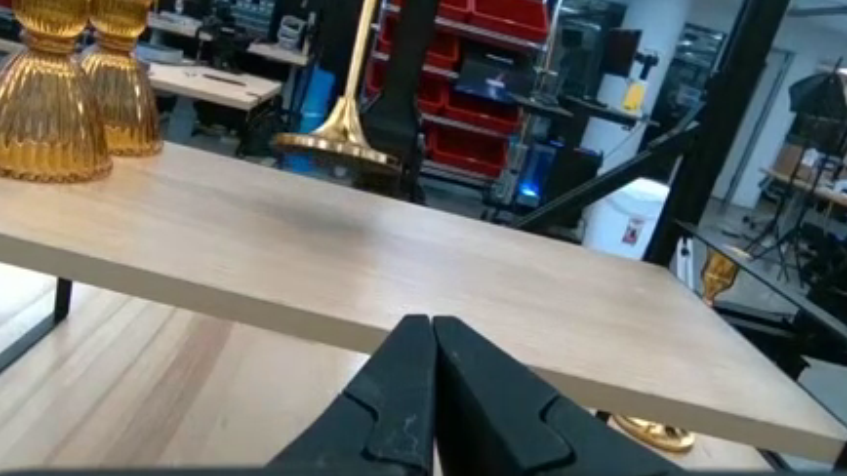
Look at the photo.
> Turning the picture 90 degrees clockwise into portrait, which half would hold the amber-orange bell-shaped holder @ (34,135), the top or bottom?
top
> If you faced the camera, which of your ears, left or right, would be nearer to the amber-orange bell-shaped holder @ (34,135)?
right
